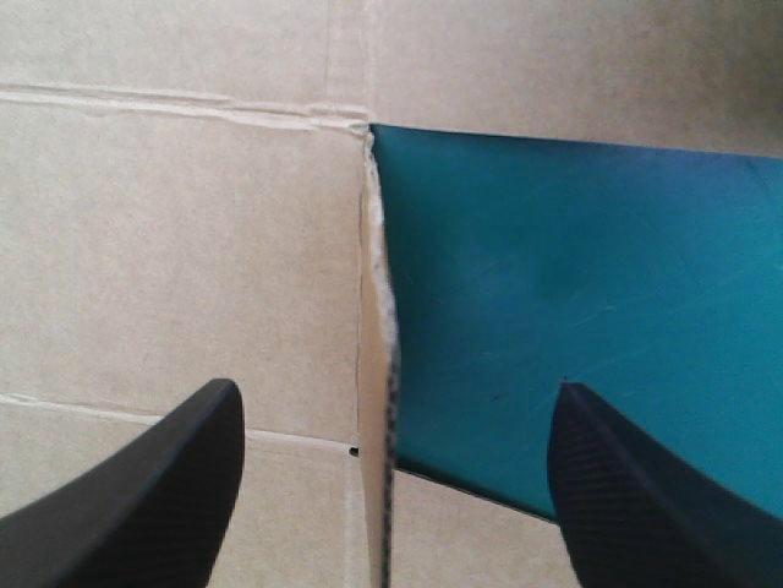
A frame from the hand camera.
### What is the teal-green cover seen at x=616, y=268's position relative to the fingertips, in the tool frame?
Travel 5.4 cm right, 2.0 cm up and 3.7 cm forward.

